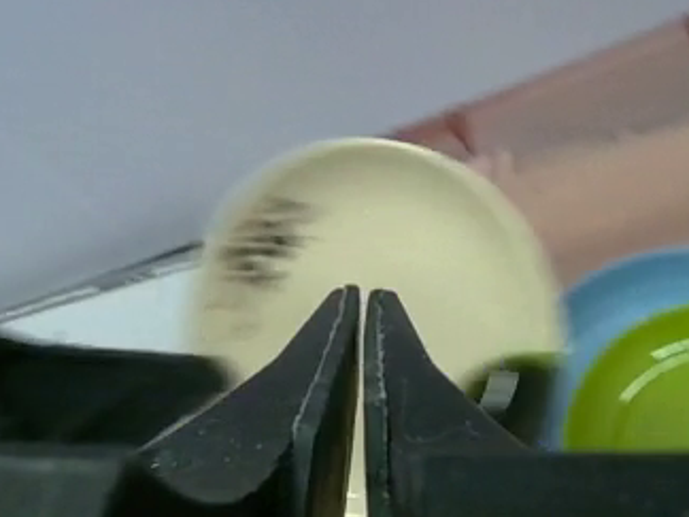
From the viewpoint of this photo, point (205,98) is 66.6 cm away.
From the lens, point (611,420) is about 43.2 cm away.
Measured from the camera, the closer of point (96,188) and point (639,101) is point (639,101).
